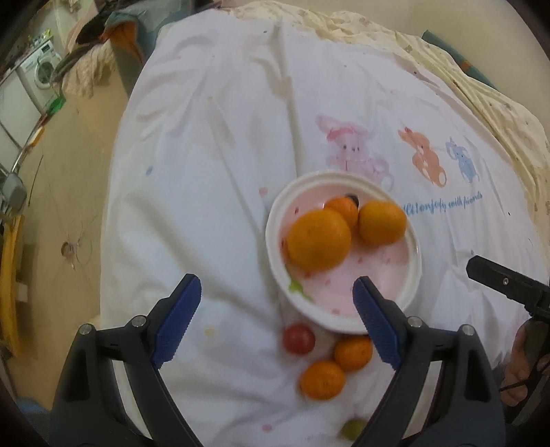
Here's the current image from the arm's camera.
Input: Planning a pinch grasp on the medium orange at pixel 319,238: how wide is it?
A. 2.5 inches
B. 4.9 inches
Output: A
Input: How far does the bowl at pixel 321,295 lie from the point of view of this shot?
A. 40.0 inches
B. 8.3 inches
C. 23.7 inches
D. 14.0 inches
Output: B
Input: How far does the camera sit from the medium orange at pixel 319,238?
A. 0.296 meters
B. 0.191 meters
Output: B
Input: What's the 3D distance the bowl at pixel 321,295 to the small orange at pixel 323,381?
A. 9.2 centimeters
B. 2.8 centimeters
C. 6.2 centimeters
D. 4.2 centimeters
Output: A
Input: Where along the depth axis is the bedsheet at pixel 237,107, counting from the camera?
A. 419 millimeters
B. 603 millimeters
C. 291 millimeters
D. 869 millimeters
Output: C
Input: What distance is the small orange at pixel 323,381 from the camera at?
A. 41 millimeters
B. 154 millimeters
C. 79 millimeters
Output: B
